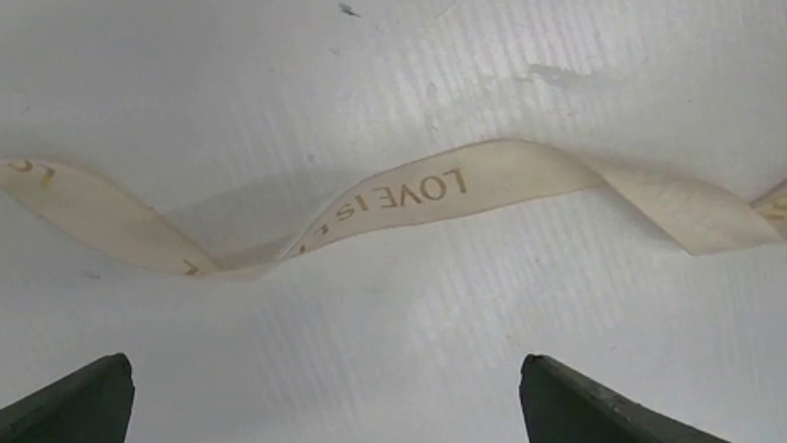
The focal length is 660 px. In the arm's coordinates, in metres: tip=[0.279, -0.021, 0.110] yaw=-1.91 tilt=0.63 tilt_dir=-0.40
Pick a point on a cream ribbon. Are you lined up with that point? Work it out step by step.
Cream ribbon: pixel (474, 179)
Spot straight below the gripper: (317, 275)
Error right in the image ≈ 0.057 m
Error up in the image ≈ 0.035 m
Image right, in the arm's axes = (cos(yaw), sin(yaw)) = (cos(-1.91), sin(-1.91)) = (-0.333, -0.943)
Image up, in the arm's axes = (-sin(yaw), cos(yaw)) = (0.943, -0.333)
Move = error right * image right + error up * image up = 0.057 * (-0.333, -0.943) + 0.035 * (0.943, -0.333) = (0.014, -0.065) m
Target = tip + move = (0.279, -0.021) + (0.014, -0.065) = (0.293, -0.086) m
Length of the move = sqrt(0.014^2 + (-0.065)^2) = 0.066 m
Lined up (within 0.02 m)? 0.066 >= 0.02, so no
